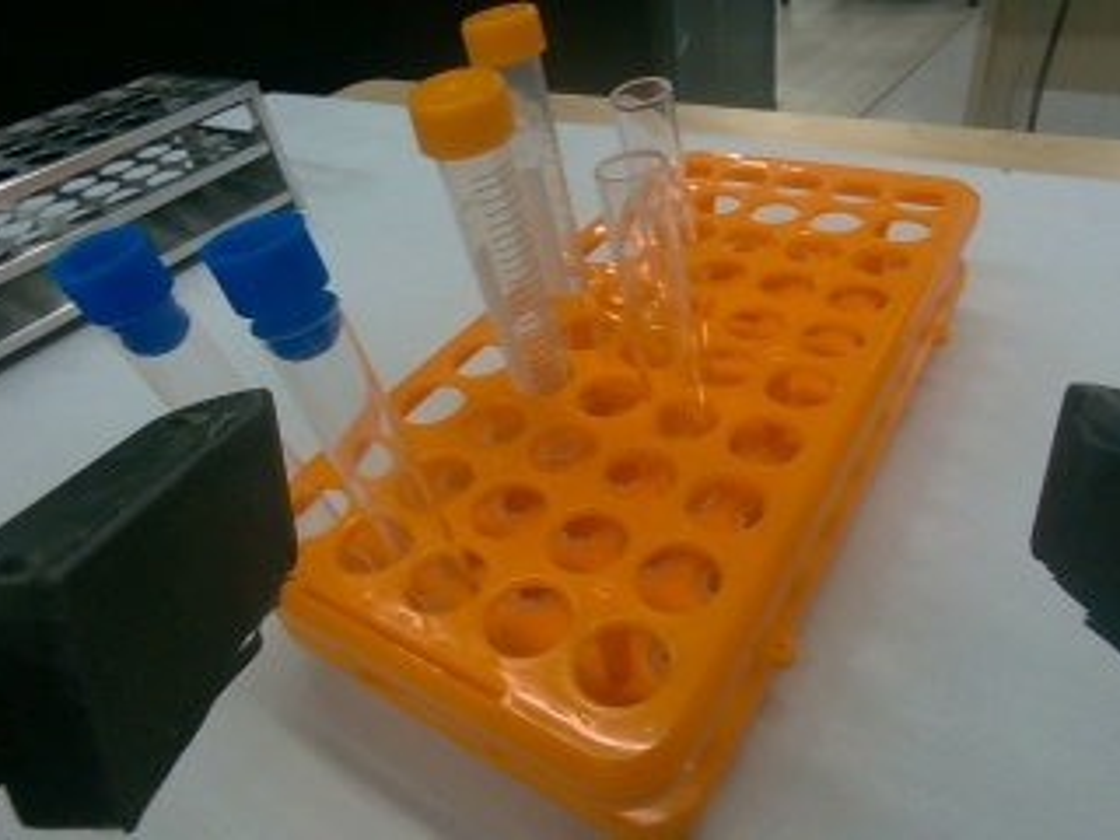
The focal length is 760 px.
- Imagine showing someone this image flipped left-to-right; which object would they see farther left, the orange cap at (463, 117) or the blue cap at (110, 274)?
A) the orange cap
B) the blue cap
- A)
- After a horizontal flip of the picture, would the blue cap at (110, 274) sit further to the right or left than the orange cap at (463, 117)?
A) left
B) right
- B)
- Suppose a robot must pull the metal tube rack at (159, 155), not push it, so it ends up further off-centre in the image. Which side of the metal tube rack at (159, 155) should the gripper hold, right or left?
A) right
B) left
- B)
